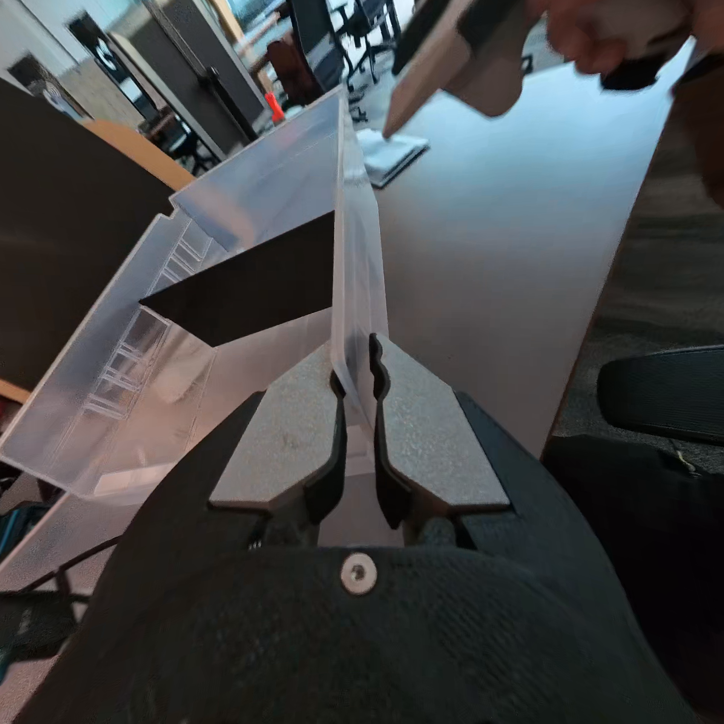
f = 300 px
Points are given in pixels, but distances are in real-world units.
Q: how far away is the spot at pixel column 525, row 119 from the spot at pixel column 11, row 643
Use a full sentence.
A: Measured point to point, the spot at pixel column 11, row 643 and the spot at pixel column 525, row 119 are 778 millimetres apart.
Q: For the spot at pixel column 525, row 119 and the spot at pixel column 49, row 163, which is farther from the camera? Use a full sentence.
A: Of the spot at pixel column 525, row 119 and the spot at pixel column 49, row 163, the one sitting further away is the spot at pixel column 525, row 119.
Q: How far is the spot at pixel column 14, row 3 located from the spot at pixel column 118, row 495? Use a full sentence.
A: A straight line from the spot at pixel column 14, row 3 to the spot at pixel column 118, row 495 would be 7743 millimetres long.
